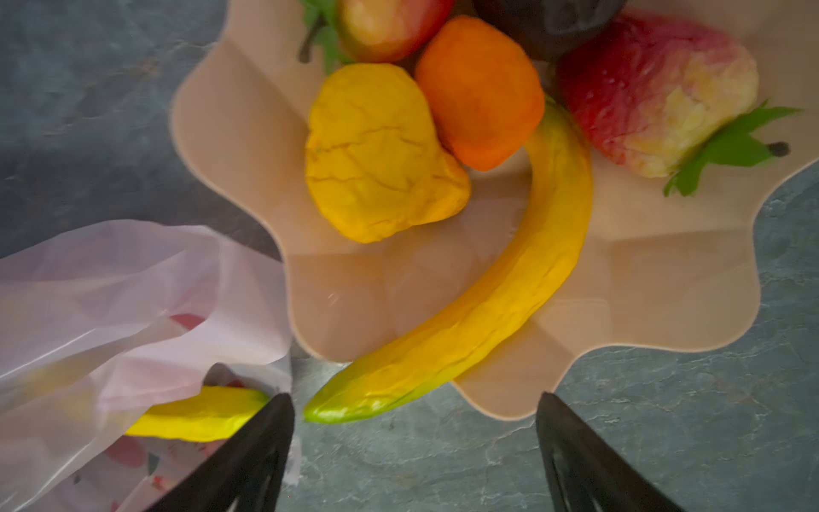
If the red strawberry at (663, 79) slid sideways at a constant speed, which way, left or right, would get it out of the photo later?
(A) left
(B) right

A

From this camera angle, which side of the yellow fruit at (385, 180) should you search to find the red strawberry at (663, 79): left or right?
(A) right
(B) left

A

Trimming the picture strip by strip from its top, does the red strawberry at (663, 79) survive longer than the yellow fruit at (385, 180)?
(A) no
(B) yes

A

